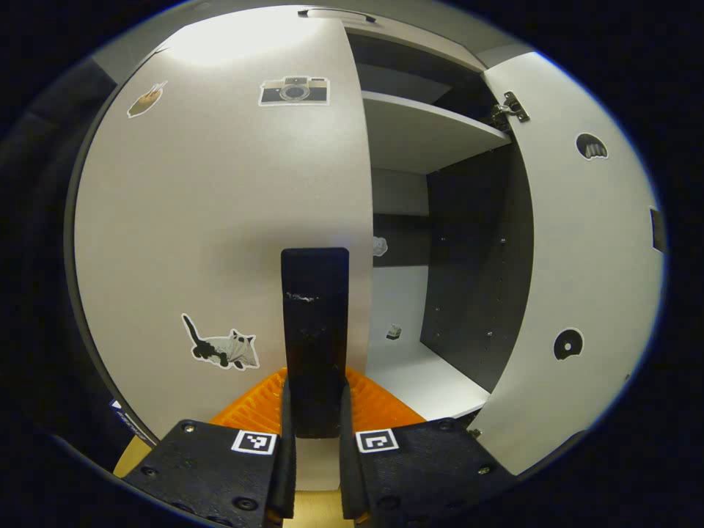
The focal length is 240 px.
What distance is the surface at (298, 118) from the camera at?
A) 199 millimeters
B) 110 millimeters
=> B
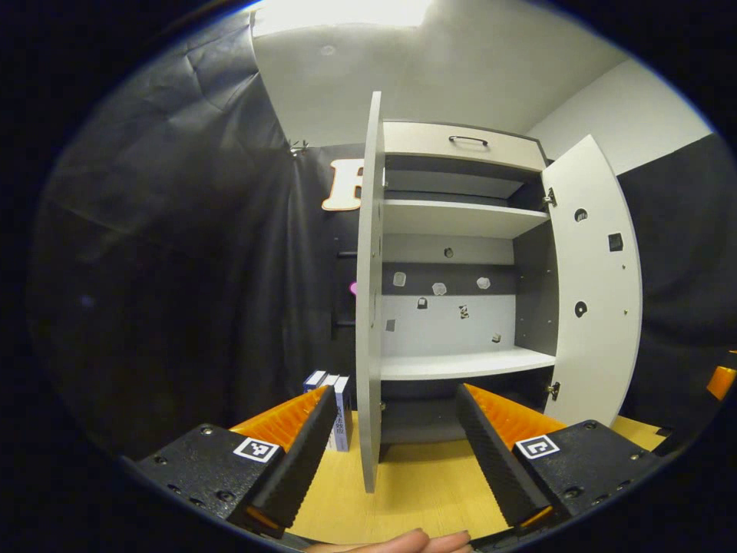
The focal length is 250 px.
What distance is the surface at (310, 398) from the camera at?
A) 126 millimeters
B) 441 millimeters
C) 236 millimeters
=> A
